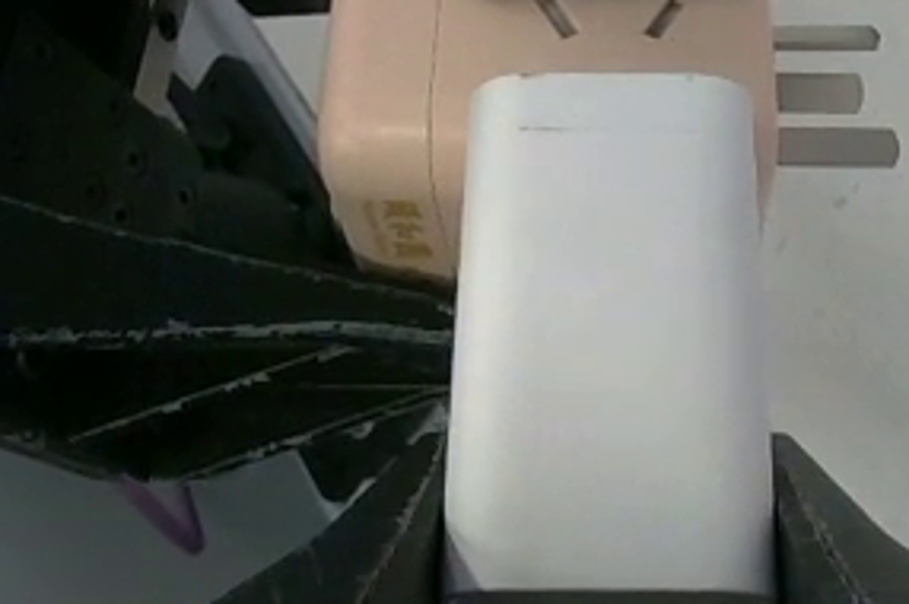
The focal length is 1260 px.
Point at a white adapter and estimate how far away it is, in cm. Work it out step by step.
Location: (608, 497)
Edges: (452, 381), (764, 381)
Size in pixels = 764 − 452 = 312 px
Real size ≈ 2.9 cm
Distance = focal length × real size ÷ size in pixels = 1260 × 2.9 ÷ 312 = 11.7 cm
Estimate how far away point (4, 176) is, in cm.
17.5
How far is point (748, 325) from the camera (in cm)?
12.0
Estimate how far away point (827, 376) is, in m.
0.356
